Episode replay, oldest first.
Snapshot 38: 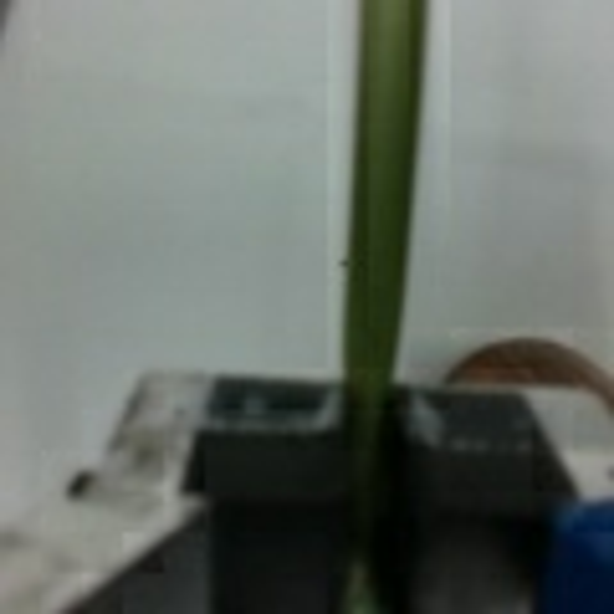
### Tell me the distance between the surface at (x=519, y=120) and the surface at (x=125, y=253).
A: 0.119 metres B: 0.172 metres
B

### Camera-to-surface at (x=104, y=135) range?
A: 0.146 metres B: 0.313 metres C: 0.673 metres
B

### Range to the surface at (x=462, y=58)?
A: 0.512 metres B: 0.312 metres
B

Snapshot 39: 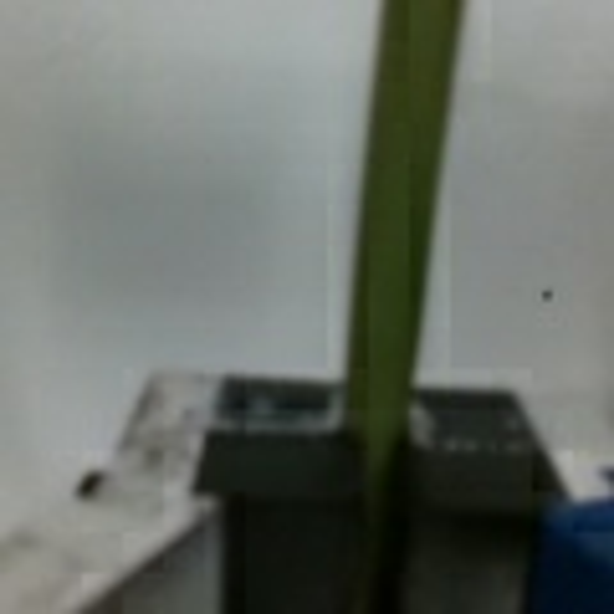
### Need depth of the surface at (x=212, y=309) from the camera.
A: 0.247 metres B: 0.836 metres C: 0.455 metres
A

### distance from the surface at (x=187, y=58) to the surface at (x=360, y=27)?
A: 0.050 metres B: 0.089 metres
A

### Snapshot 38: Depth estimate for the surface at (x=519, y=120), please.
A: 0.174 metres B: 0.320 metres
B

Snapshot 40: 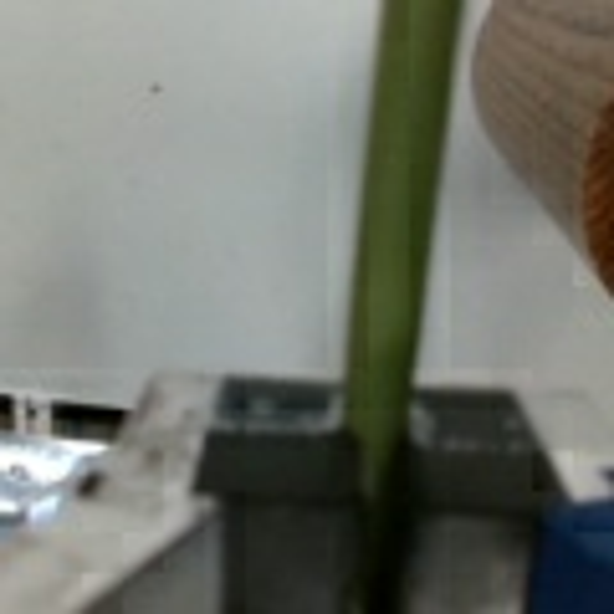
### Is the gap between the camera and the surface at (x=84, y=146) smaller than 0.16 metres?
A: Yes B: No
B

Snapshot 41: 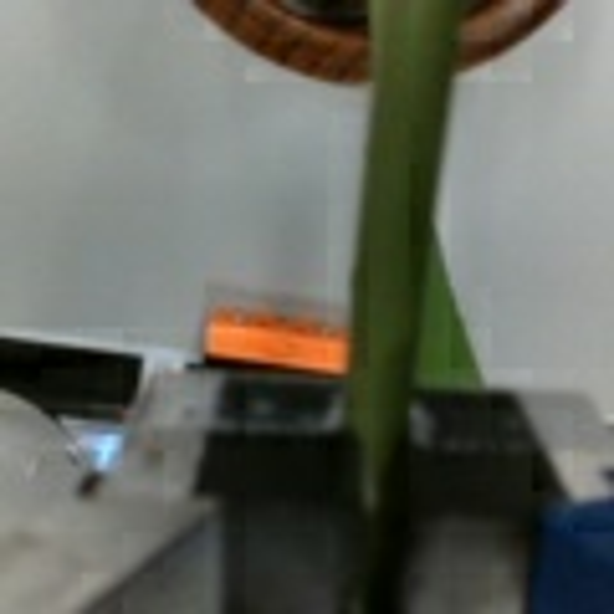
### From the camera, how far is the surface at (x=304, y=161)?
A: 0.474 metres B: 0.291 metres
B

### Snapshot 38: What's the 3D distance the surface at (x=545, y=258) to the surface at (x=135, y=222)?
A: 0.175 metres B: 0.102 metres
A

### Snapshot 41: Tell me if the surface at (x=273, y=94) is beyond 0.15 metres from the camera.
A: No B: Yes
B

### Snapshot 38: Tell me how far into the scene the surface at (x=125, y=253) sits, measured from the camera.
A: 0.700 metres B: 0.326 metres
B

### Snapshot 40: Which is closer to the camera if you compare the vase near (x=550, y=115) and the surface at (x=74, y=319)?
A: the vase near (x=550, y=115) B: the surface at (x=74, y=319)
A

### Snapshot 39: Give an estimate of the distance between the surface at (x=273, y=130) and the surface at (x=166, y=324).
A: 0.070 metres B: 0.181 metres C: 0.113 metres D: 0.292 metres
A

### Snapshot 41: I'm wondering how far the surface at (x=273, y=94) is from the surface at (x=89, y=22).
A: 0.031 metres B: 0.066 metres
B

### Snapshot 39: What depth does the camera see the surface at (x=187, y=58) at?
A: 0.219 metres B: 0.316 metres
A

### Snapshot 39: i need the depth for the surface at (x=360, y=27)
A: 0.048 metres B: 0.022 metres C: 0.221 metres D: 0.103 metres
C

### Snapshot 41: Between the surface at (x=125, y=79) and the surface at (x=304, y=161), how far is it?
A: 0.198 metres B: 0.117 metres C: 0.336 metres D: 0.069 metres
D

